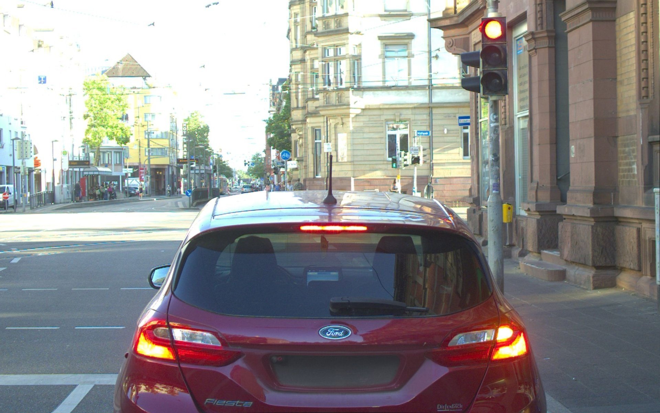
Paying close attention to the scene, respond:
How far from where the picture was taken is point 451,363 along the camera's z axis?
4.21 m

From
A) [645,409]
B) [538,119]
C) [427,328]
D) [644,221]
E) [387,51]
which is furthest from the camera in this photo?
[387,51]

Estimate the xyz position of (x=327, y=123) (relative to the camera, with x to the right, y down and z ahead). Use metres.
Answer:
(-0.02, -4.64, 69.42)

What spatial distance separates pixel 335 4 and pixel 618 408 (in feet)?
187

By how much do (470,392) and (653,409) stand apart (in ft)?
12.2

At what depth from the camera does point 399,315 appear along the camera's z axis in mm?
4174

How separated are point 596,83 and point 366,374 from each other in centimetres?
1118

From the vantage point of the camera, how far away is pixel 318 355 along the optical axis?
4.13 m

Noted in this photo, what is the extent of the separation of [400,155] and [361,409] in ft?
194

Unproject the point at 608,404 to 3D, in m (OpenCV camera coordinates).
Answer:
(1.84, 1.32, 7.74)

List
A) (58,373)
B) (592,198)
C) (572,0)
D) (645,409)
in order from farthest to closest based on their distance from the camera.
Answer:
(572,0) > (592,198) > (58,373) > (645,409)

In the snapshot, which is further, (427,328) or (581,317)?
(581,317)

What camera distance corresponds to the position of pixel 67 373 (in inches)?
374

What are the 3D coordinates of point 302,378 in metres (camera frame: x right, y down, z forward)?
(-0.09, 0.62, 4.17)

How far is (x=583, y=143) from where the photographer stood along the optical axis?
15.5 metres

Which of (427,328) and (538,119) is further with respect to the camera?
(538,119)

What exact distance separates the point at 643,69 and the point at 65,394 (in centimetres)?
822

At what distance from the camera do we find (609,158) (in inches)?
571

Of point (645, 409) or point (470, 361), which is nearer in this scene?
point (470, 361)

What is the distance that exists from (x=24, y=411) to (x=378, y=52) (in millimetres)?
55740

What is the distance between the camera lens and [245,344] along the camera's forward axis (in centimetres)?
417

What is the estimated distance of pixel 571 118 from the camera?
56.8 ft

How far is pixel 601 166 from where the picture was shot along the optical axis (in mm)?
14654
